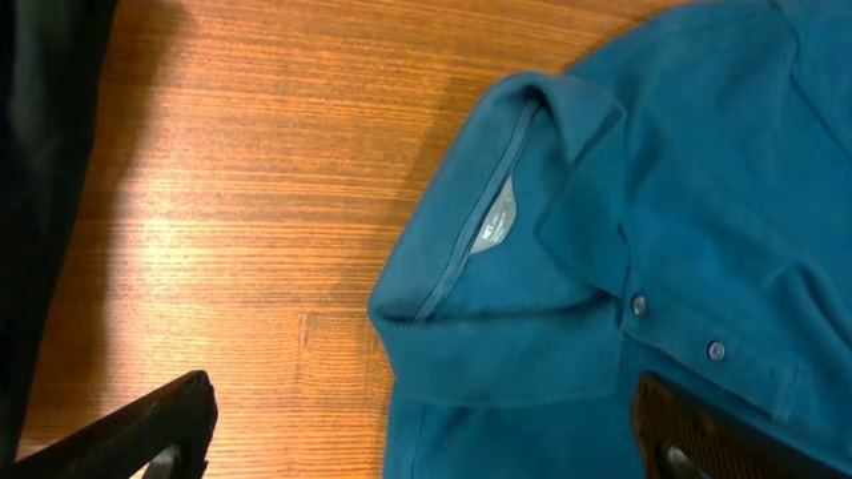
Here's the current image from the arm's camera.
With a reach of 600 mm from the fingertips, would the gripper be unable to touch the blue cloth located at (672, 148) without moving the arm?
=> no
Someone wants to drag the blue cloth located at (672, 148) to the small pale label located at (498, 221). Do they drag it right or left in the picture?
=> left
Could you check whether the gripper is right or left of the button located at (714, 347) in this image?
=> left
